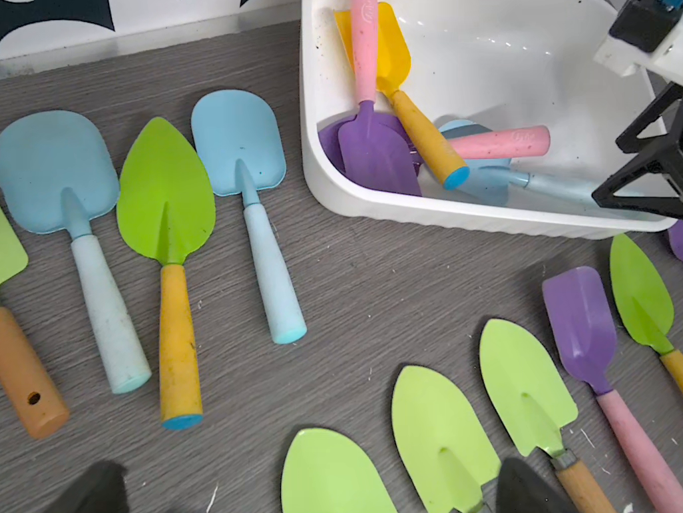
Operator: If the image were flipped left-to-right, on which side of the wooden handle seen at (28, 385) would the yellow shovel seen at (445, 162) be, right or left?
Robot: Left
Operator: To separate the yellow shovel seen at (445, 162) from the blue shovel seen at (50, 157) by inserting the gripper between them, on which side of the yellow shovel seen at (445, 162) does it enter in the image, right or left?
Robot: Left
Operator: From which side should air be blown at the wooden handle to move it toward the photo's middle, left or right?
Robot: Left
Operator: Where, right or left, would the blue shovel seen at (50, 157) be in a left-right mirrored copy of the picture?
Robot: Right
